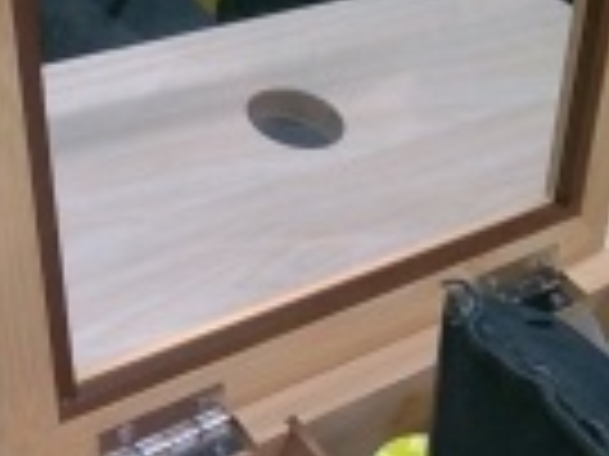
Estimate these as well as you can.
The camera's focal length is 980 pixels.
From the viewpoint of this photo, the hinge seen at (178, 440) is 9.7in away.
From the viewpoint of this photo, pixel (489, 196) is 12.5in away.
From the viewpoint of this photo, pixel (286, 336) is 10.5in away.
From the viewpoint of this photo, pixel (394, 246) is 11.6in away.
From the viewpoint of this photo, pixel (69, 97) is 8.0in away.
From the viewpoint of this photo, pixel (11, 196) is 7.8in away.
